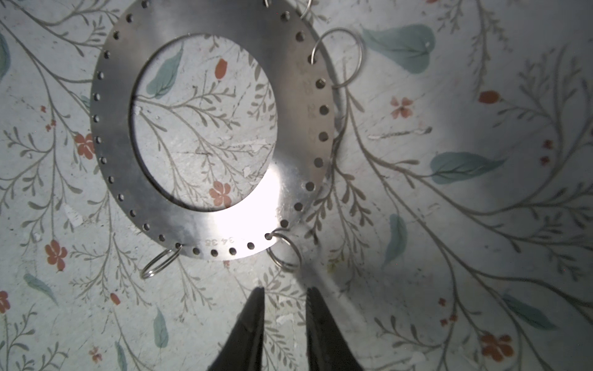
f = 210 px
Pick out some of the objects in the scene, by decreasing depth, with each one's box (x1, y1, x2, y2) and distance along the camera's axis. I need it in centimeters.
1. small metal ring: [267, 231, 302, 273], 11.7 cm
2. metal ring plate: [90, 0, 334, 260], 10.4 cm

